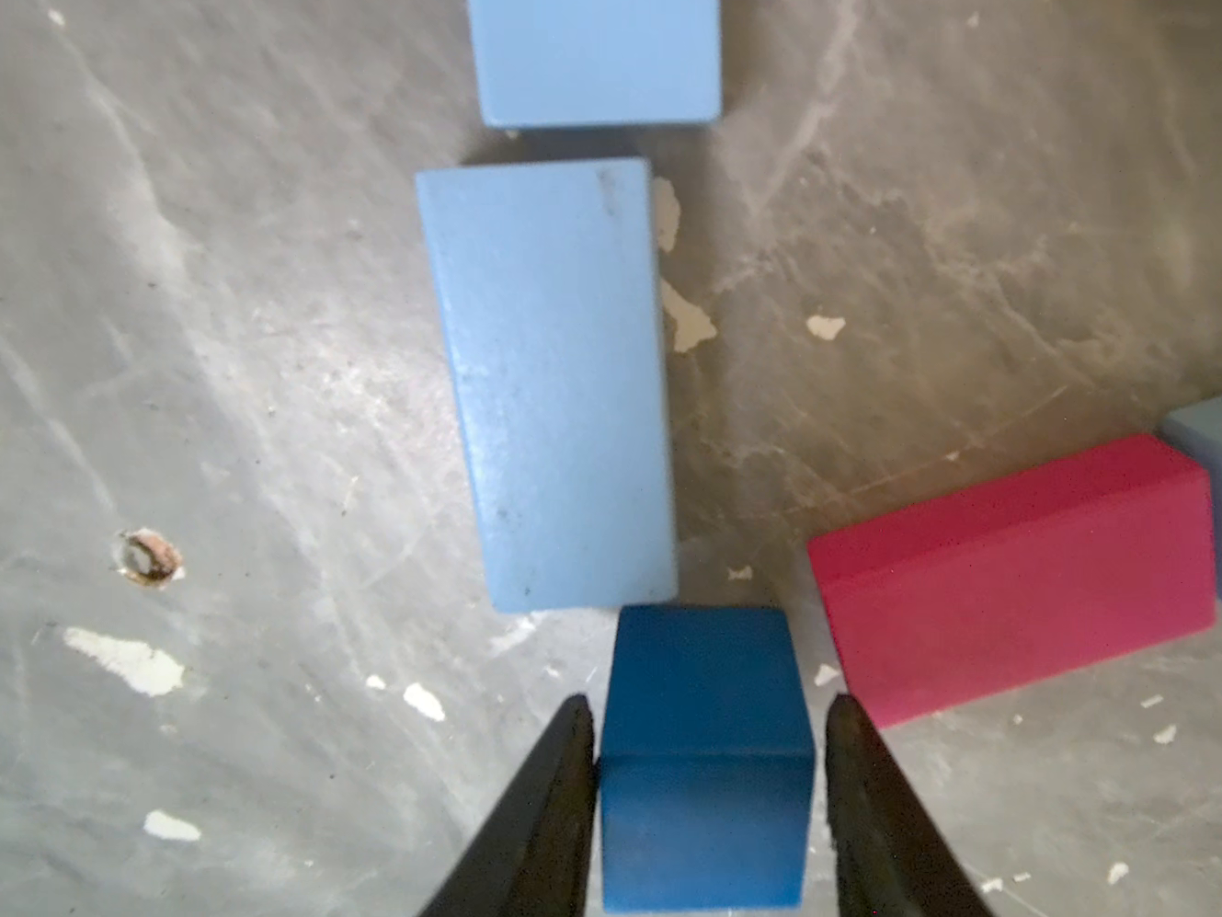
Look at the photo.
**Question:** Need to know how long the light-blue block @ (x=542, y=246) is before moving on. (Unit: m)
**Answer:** 0.058

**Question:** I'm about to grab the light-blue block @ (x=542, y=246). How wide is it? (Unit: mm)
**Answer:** 28

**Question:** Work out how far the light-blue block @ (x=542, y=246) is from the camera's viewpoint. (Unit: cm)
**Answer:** 7.8

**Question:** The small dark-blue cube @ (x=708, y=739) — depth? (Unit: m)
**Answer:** 0.084

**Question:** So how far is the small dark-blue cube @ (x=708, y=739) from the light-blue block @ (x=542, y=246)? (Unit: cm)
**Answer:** 6.5

